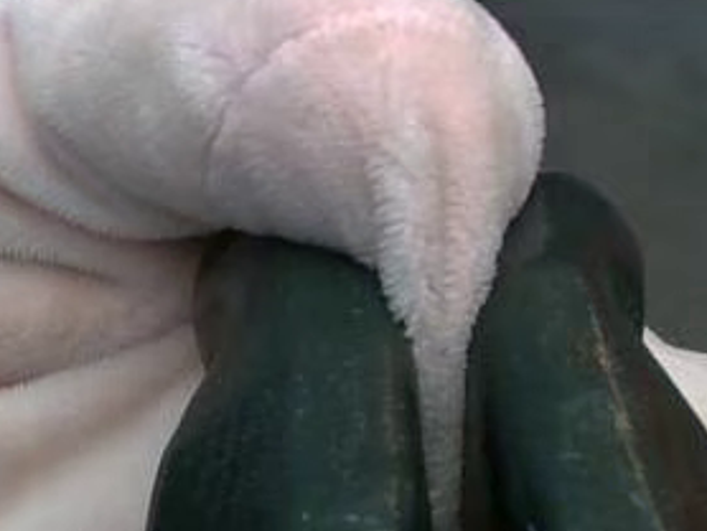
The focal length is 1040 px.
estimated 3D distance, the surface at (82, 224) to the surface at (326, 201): 39 millimeters
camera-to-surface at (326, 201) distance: 70 millimeters
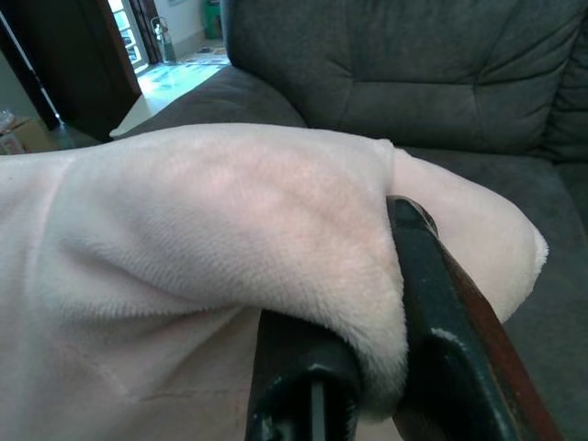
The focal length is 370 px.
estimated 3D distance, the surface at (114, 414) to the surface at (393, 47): 752 millimeters
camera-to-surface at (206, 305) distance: 65 millimeters
